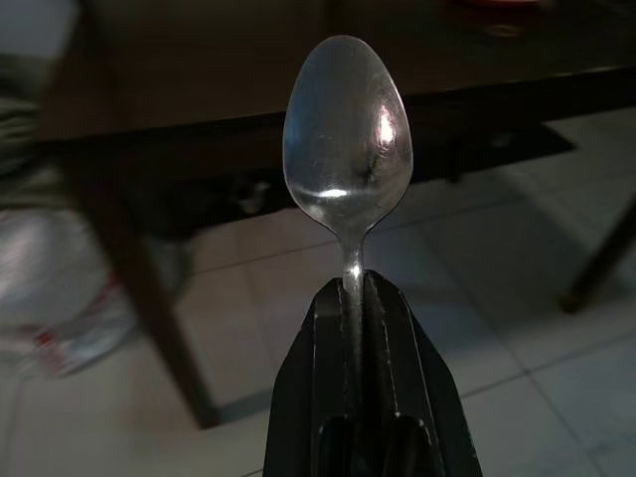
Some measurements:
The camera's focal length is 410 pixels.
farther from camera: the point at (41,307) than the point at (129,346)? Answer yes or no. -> no
